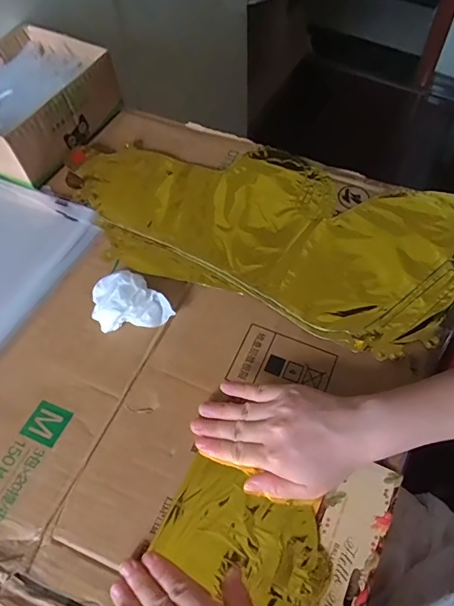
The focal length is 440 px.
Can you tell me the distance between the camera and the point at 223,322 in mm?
444

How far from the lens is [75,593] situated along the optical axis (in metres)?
0.324

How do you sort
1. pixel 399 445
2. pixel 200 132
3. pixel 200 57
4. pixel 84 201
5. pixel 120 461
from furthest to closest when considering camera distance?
pixel 200 57 → pixel 200 132 → pixel 84 201 → pixel 120 461 → pixel 399 445

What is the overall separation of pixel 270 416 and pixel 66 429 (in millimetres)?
179

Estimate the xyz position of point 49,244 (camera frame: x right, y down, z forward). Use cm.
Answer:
(-18.7, -6.0, 50.0)

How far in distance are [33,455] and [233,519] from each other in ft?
0.581

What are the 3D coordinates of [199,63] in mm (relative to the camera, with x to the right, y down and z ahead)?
(-71, -655, 1295)

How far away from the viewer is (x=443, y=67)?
7.149 feet

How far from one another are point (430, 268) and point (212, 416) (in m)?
0.288

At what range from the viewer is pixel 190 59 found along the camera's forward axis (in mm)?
1291

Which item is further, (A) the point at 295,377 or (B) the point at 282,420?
(A) the point at 295,377

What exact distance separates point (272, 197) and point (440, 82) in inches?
89.22

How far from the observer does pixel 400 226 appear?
496 mm

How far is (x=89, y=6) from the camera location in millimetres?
708

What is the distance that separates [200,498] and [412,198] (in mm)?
412

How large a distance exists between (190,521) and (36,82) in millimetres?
509

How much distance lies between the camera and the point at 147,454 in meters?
0.378

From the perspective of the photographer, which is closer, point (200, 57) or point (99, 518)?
point (99, 518)

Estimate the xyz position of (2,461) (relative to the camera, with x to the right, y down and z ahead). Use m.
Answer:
(-0.187, 0.133, 0.379)

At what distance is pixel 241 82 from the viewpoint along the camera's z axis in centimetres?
132.1

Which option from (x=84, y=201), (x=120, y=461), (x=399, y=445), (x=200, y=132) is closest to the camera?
(x=399, y=445)

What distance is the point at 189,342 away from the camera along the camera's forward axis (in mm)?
432

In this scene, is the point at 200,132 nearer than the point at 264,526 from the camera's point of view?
No
